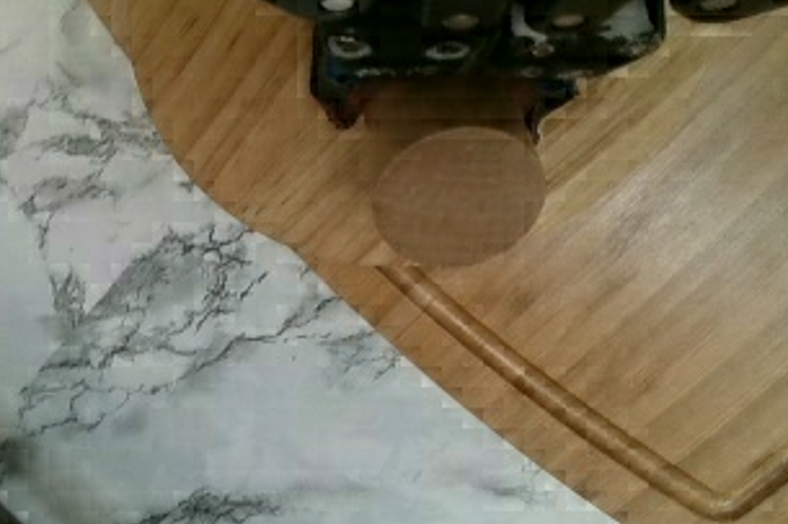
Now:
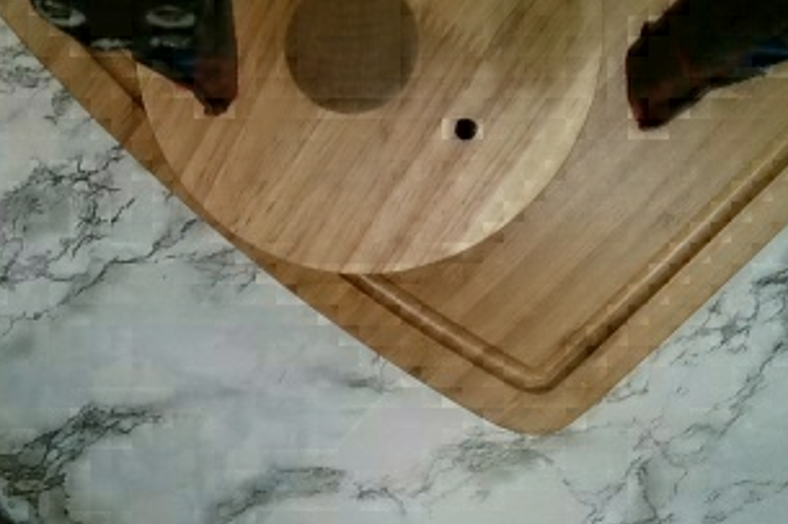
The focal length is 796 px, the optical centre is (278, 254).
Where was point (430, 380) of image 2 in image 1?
[596, 500]
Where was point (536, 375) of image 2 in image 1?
[721, 500]
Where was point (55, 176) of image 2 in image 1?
[185, 246]
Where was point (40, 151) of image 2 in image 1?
[171, 218]
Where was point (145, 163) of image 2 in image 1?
[287, 239]
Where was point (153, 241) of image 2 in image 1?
[284, 319]
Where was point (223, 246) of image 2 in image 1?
[360, 328]
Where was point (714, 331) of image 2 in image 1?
out of view
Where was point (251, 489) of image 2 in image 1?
out of view
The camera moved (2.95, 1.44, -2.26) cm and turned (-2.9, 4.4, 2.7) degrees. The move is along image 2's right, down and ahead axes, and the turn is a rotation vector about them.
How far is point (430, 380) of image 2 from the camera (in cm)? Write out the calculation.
Match in image 1: (596, 500)
Lens distortion: small
Corrected for the turn = (596, 500) rotated by (2.9, -4.4, -2.7) degrees = (533, 437)
Parallax in x = 533 - 430 = 103 px
Pixels from centre = 533 - 278 = 255 px
Depth = (focal length * move right - pixels from centre * move ahead) / parallax = (796 * 2.95 - 255 * (-2.26)) / 103 = (2348.2 - (-576.3)) / 103 = 2924.5 / 103 = 28.4 cm
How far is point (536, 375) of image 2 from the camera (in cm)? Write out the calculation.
Match in image 1: (721, 500)
Lens distortion: small
Corrected for the turn = (721, 500) rotated by (2.9, -4.4, -2.7) degrees = (648, 429)
Parallax in x = 648 - 536 = 112 px
Pixels from centre = 648 - 278 = 370 px
Depth = (focal length * move right - pixels from centre * move ahead) / parallax = (796 * 2.95 - 370 * (-2.26)) / 112 = (2348.2 - (-836.2)) / 112 = 3184.4 / 112 = 28.4 cm
